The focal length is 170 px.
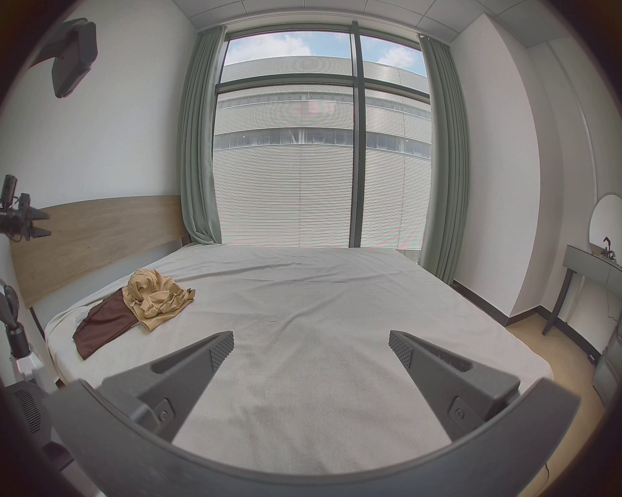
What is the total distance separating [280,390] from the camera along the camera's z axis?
0.977 ft

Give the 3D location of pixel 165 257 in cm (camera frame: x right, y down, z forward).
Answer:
(-112.7, 6.9, 103.8)

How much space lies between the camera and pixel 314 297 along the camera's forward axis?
0.675 meters

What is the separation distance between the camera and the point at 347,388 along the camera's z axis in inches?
11.71

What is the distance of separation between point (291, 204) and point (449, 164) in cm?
154.0

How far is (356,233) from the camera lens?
4.839ft

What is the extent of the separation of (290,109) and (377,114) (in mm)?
803

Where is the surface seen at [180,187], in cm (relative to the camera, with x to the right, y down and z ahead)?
(-118.6, -55.7, 123.7)

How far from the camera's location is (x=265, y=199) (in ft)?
4.871

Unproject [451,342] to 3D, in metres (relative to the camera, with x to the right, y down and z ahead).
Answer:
(0.426, 0.285, 0.374)

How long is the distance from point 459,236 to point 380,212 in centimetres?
86.8

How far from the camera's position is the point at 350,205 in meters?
1.538

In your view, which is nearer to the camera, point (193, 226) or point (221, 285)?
point (221, 285)

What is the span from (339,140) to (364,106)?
1.299ft

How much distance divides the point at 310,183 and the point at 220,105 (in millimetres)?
1251

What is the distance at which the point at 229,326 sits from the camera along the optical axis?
0.485 meters

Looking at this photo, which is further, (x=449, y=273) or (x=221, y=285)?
(x=449, y=273)

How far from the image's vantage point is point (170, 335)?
1.325 ft

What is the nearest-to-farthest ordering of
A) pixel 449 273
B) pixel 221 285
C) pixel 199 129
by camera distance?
pixel 221 285
pixel 199 129
pixel 449 273

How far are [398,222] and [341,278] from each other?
98.6 centimetres

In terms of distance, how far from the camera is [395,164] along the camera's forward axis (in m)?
1.330

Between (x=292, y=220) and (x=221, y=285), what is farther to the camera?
(x=292, y=220)

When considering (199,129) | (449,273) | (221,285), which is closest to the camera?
(221,285)
